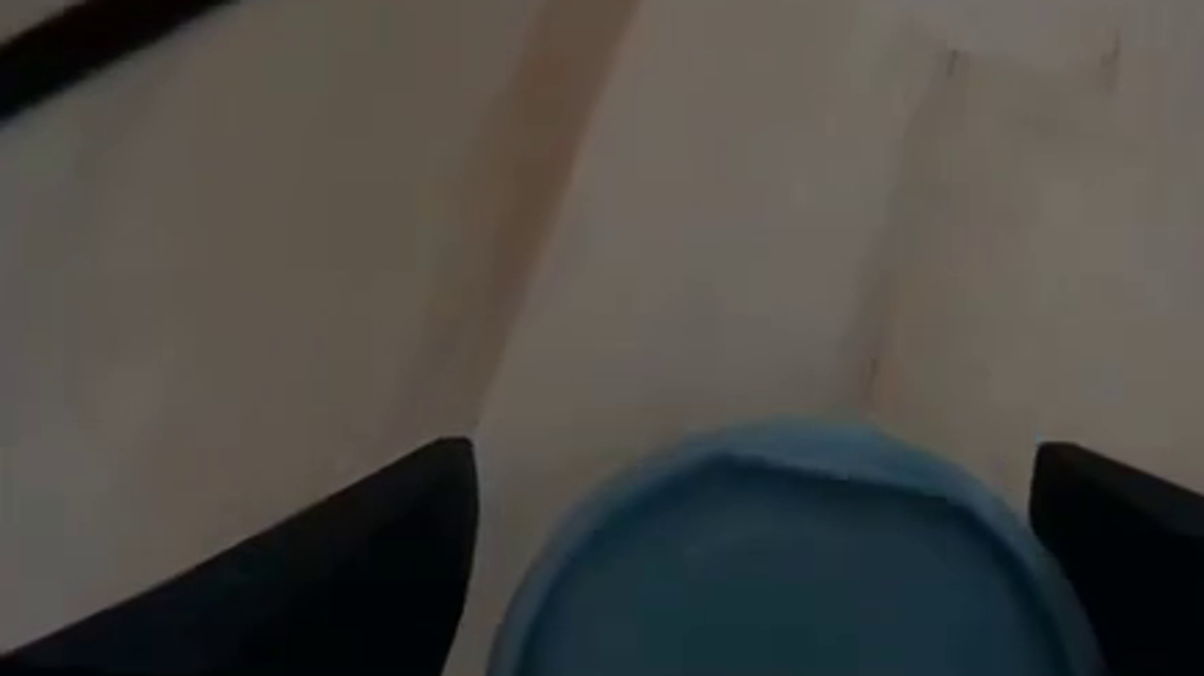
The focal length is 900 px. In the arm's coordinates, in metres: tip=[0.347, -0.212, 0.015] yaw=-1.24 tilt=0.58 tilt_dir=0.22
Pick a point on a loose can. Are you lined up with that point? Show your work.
Loose can: pixel (793, 630)
Where the gripper would land: (770, 490)
Gap right in the picture ≈ 0.000 m
Gap up in the picture ≈ -0.016 m
Picture right, in the arm's axes = (cos(yaw), sin(yaw)) = (cos(-1.24), sin(-1.24)) = (0.325, -0.946)
Picture up, in the arm's axes = (-sin(yaw), cos(yaw)) = (0.946, 0.325)
Move = gap right × picture right + gap up × picture up = 0.000 × (0.325, -0.946) + (-0.016) × (0.946, 0.325) = (-0.015, -0.005) m
New position = tip + move = (0.347, -0.212) + (-0.015, -0.005) = (0.332, -0.217) m
Length of the move = √((-0.015)² + (-0.005)²) = 0.016 m
Lined up (within 0.02 m)? 0.016 < 0.02, so yes
